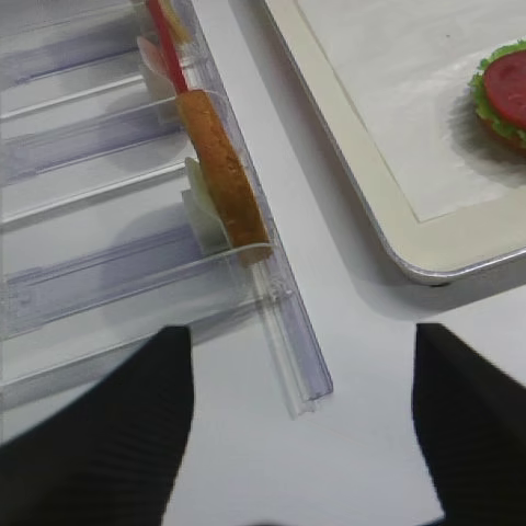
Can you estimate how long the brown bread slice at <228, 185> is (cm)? 8.5
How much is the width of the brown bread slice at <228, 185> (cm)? 1.9
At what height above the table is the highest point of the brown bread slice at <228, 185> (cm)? 10.0
